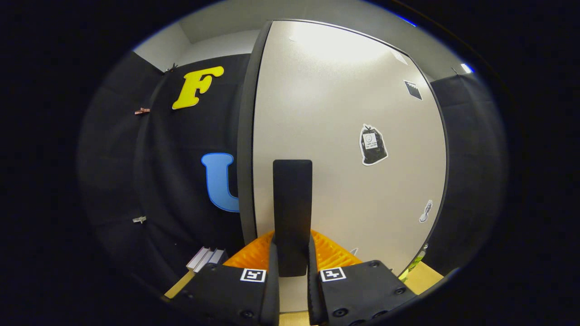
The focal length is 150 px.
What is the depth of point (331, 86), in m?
0.144
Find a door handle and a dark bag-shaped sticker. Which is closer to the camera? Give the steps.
Door handle: pixel (292, 213), depth ≈ 11.2 cm
Dark bag-shaped sticker: pixel (374, 145), depth ≈ 15.6 cm
Comparison: 11.2 < 15.6
Answer: door handle
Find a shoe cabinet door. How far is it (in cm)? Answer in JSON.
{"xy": [344, 136], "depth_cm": 15.1}
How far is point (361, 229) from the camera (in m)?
0.162
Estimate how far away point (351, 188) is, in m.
0.156
